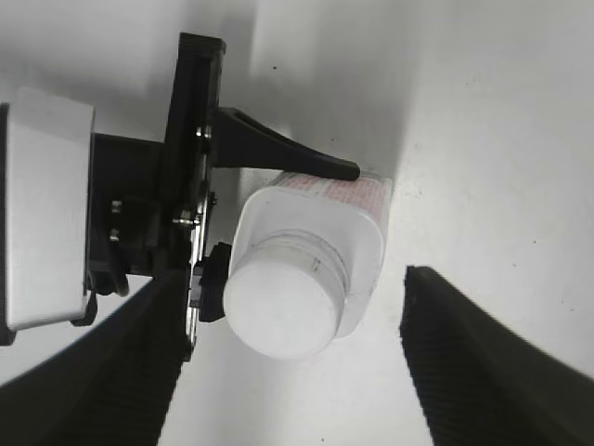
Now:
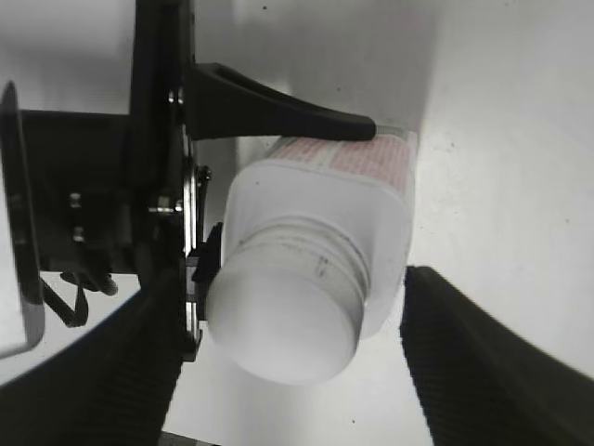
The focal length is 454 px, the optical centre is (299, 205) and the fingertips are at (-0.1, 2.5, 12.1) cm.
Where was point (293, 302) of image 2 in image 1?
[293, 290]
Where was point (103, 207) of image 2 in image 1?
[138, 214]
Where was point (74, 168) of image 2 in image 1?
[117, 181]
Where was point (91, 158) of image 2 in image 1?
[131, 174]
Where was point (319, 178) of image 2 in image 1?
[316, 203]
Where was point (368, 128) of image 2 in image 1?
[353, 171]
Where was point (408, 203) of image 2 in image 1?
[383, 227]
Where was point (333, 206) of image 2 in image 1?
[325, 225]
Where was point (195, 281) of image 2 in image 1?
[201, 285]
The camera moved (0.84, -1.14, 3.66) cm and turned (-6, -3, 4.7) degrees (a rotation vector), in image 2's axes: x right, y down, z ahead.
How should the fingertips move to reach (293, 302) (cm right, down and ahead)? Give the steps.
In image 1: (293, 290)
Lens distortion: small
With the camera's turn undone = (293, 290) rotated by (6, 3, -4.7) degrees = (322, 241)
Shift in y = 241 - 302 = -61 px
Pixels from centre = 241 - 205 = 36 px
Depth = (focal length * move down - pixels from centre * move ahead) / shift = (454 * (-1.14) - 36 * 3.66) / (-61) = (-517.56 - 131.76) / (-61) = -649.32 / (-61) = 10.6 cm
Right of the camera = (x - centre x) * depth / focal length = (293 - 299) * 10.6 / 454 = -0.1 cm
Down from the camera = (y - centre y) * depth / focal length = (302 - 205) * 10.6 / 454 = 2.3 cm
Offset = (right, down, depth) - fingertips = (-0.1, 2.3, 10.6) - (-0.1, 2.5, 12.1) = (0.0, -0.2, -1.5) cm
Between the fingers? yes
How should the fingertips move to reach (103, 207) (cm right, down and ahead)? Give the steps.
In image 1: (138, 214)
Lens distortion: small
With the camera's turn undone = (138, 214) rotated by (6, 3, -4.7) degrees = (163, 179)
Shift in x = 163 - 103 = 60 px
Pixels from centre = 163 - 299 = -136 px
Depth = (focal length * move right - pixels from centre * move ahead) / shift = (454 * 0.84 - (-136) * 3.66) / 60 = (381.36 - (-497.76)) / 60 = 879.12 / 60 = 14.7 cm
Right of the camera = (x - centre x) * depth / focal length = (103 - 299) * 14.7 / 454 = -6.3 cm
Down from the camera = (y - centre y) * depth / focal length = (207 - 205) * 14.7 / 454 = 0.1 cm
Offset = (right, down, depth) - fingertips = (-6.3, 0.1, 14.7) - (-0.1, 2.5, 12.1) = (-6.2, -2.4, 2.6) cm
Between the fingers? no
